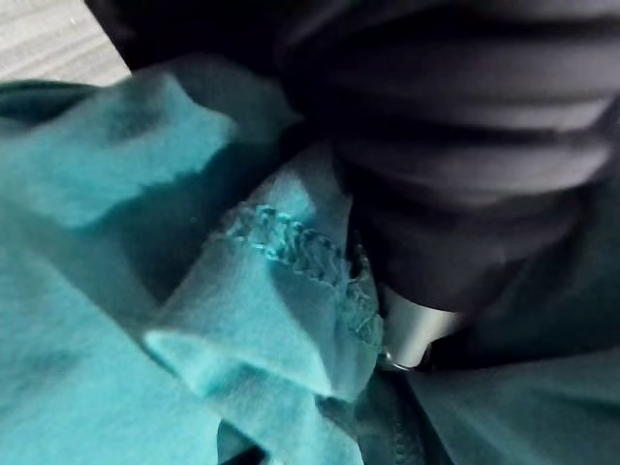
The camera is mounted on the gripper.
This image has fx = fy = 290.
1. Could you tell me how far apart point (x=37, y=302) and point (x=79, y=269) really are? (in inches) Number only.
0.5
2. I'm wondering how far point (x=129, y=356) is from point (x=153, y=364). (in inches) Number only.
0.3
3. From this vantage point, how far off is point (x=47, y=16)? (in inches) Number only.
22.0
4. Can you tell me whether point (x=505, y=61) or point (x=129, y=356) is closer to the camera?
point (x=505, y=61)
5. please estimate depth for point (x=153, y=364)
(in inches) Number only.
2.9
